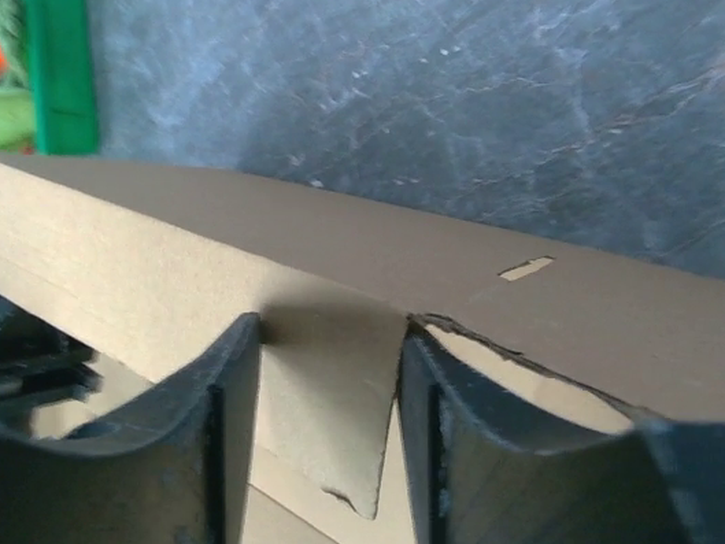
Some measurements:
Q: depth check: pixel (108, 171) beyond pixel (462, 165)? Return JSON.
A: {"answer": false}
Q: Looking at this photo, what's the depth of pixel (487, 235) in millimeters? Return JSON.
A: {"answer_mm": 268}
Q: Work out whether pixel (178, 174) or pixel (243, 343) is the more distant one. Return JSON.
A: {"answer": "pixel (178, 174)"}
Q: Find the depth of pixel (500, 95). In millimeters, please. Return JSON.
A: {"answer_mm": 286}
